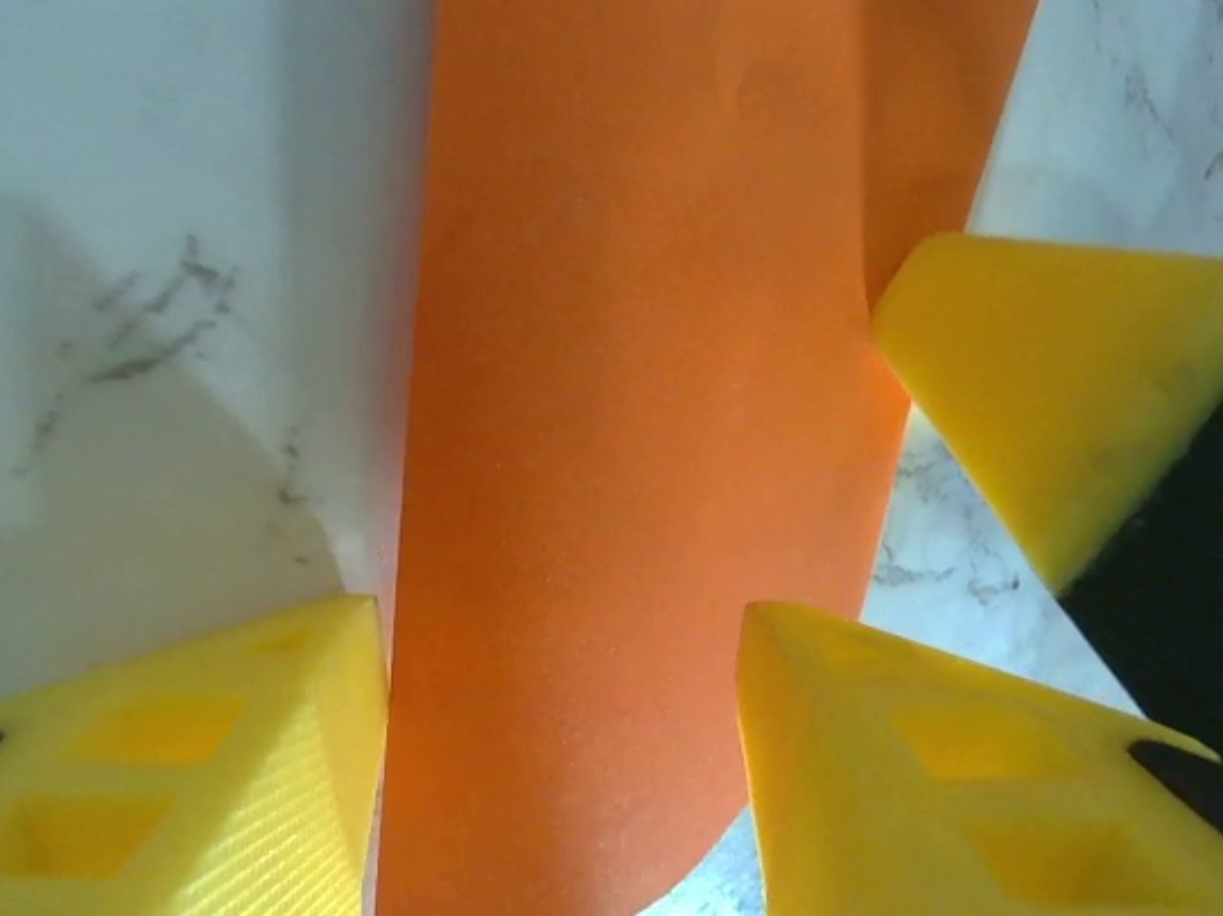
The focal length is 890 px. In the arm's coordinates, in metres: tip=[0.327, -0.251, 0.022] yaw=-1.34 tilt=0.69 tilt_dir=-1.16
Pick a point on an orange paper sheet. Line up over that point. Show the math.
Orange paper sheet: pixel (726, 46)
Going straight down, the gripper lands at: (506, 596)
Offset right in the image ~ 0.028 m
Offset up in the image ~ 0.059 m
Image right, in the arm's axes = (cos(yaw), sin(yaw)) = (cos(-1.34), sin(-1.34)) = (0.229, -0.973)
Image up, in the arm's axes = (-sin(yaw), cos(yaw)) = (0.973, 0.229)
Move = offset right * image right + offset up * image up = 0.028 * (0.229, -0.973) + 0.059 * (0.973, 0.229) = (0.064, -0.014) m
New position = tip + move = (0.327, -0.251) + (0.064, -0.014) = (0.391, -0.265) m
Distance to move = sqrt(0.064**2 + (-0.014)**2) = 0.066 m
Lined up before moving (within 0.02 m)? 0.066 >= 0.02, so no
